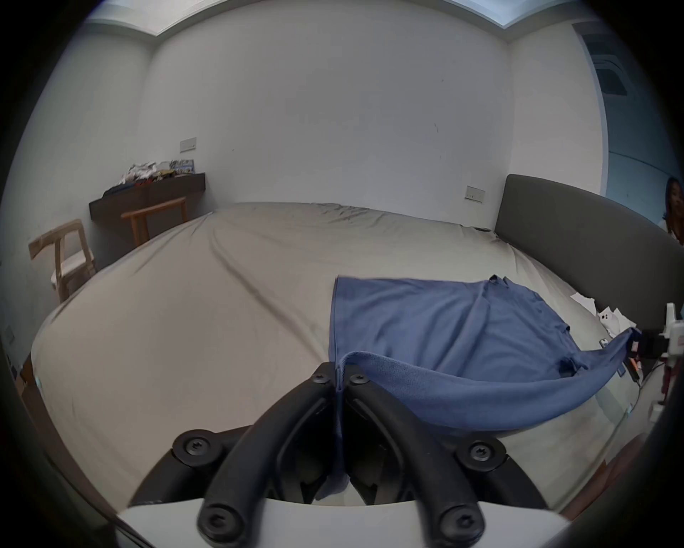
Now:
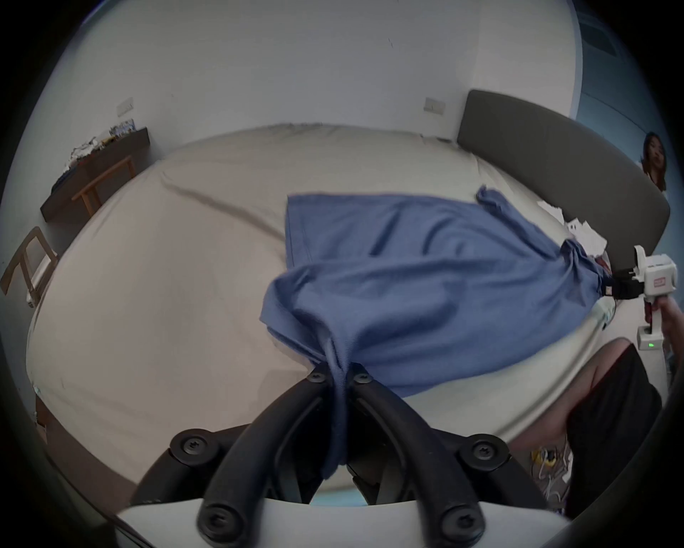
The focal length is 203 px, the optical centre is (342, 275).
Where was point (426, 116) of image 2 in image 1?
[466, 205]
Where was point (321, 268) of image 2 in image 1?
hidden
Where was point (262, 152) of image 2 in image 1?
[311, 238]
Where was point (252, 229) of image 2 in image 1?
[298, 344]
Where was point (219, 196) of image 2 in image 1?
[266, 288]
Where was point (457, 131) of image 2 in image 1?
[495, 220]
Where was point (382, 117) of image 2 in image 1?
[425, 206]
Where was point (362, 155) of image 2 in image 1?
[408, 255]
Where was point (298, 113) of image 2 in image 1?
[346, 195]
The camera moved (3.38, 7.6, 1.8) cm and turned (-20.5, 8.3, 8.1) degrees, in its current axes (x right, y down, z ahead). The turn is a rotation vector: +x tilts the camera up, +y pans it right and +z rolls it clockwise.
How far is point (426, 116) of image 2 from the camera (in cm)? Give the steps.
Same point in image 1: (466, 205)
Lens distortion: too large to triangulate
Estimated depth ≈ 107.5 cm
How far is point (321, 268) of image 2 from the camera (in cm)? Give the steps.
Same point in image 1: hidden, so can't triangulate
Estimated depth ≈ 20.4 cm
